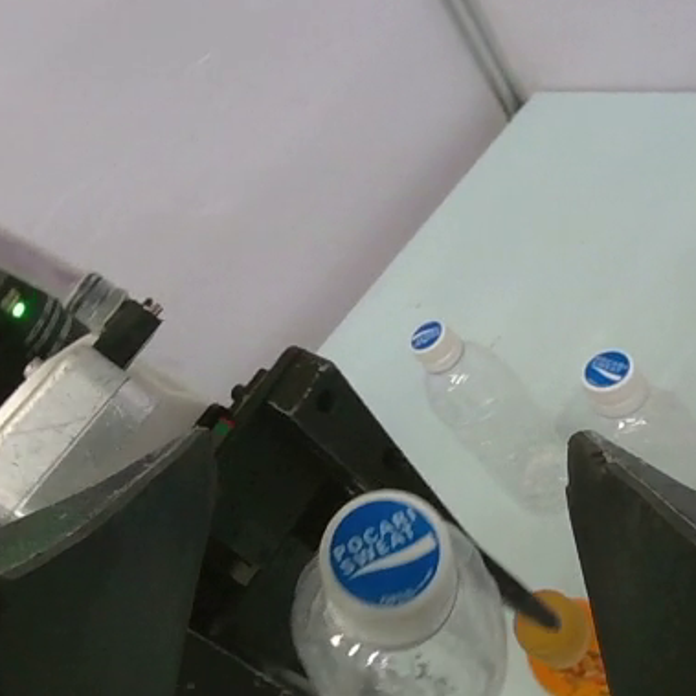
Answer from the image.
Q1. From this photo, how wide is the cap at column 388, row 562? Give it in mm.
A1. Approximately 30 millimeters.

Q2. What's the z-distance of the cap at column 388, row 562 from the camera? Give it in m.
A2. The depth is 0.158 meters.

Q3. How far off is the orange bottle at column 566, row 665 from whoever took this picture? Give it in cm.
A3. Its depth is about 41.0 centimeters.

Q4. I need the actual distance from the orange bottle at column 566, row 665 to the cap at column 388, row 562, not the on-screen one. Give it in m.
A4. Close to 0.300 meters.

